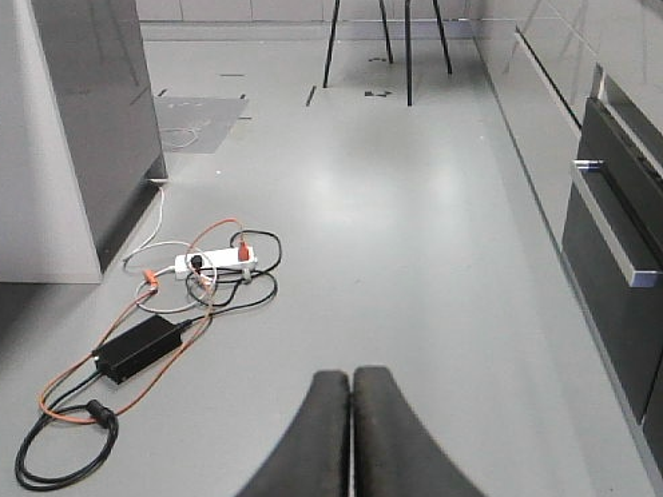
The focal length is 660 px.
- What's the range from the camera to point 247,409?
- 4.5 ft.
- What's the range from the camera to point 169,158?
- 8.2 ft.
- What's the range from the camera to point 417,104?
- 9.5 ft.
